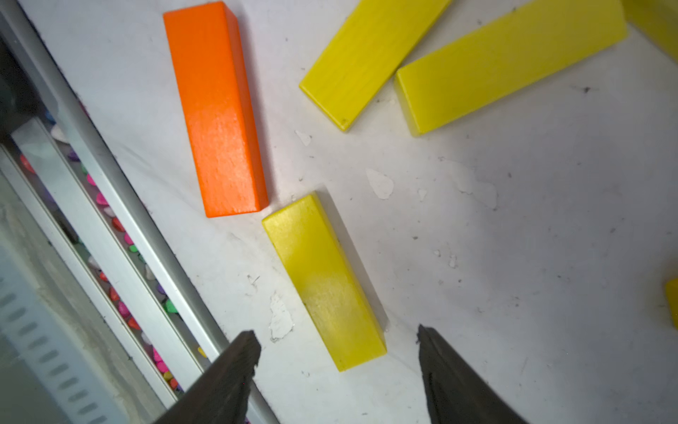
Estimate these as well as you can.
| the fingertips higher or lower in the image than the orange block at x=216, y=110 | lower |
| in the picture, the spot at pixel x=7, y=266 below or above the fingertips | above |
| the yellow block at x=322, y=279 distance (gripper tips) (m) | 0.03 |
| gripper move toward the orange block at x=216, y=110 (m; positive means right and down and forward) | (-0.06, -0.08, 0.06) |
